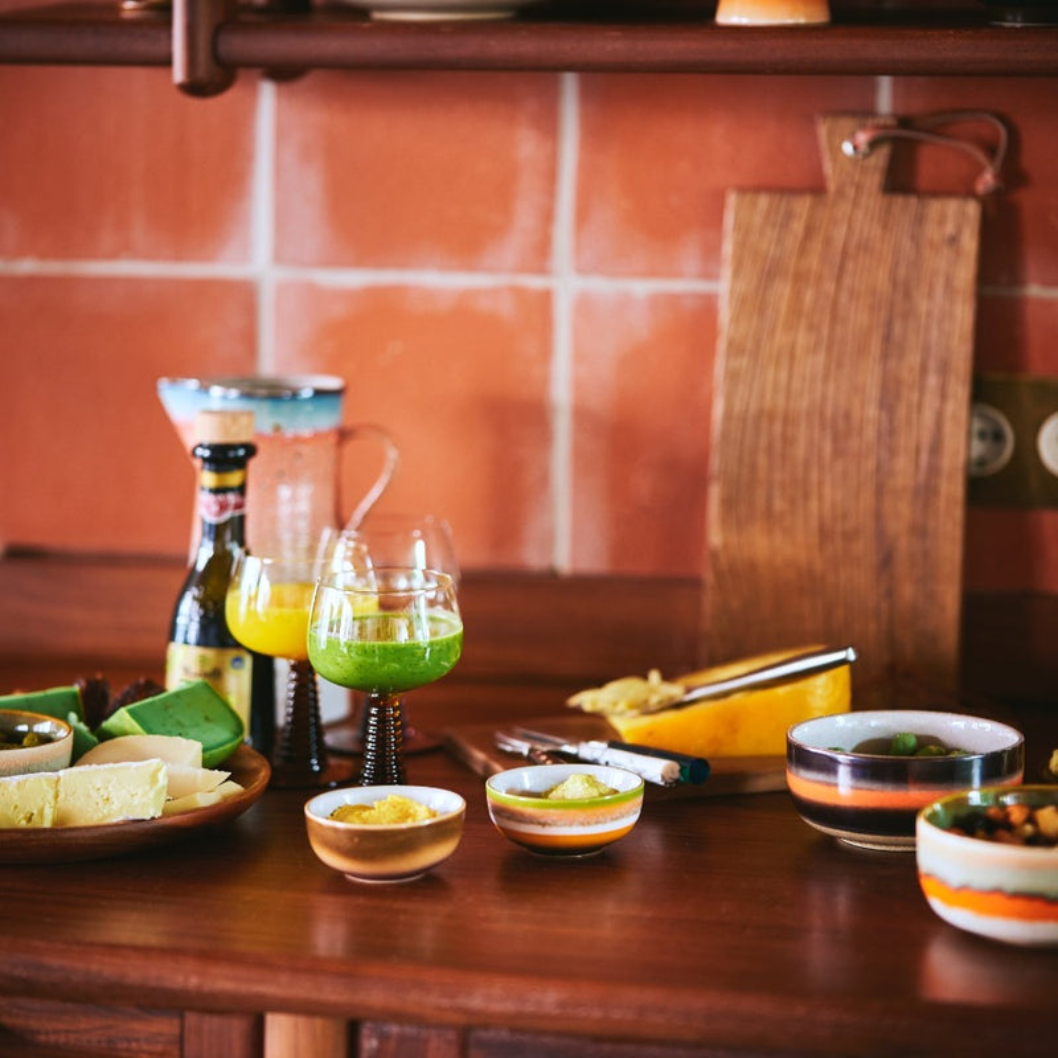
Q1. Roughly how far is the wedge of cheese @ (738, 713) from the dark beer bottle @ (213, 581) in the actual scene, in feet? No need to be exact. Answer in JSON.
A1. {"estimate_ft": 1}

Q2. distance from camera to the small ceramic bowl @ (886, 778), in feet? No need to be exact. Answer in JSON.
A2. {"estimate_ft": 5}

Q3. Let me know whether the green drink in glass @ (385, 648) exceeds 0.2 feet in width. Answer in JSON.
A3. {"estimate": true}

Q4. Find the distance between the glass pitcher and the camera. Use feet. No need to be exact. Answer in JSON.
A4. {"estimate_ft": 5}

